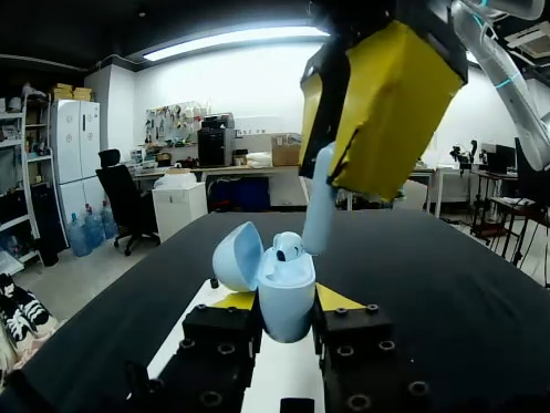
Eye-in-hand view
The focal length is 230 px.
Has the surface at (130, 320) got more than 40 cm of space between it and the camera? No.
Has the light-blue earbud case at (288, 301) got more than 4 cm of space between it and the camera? Yes.
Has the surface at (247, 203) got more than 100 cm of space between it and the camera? Yes.
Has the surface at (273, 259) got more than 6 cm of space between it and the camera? Yes.
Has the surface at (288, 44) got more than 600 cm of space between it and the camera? No.
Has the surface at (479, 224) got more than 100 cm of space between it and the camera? Yes.
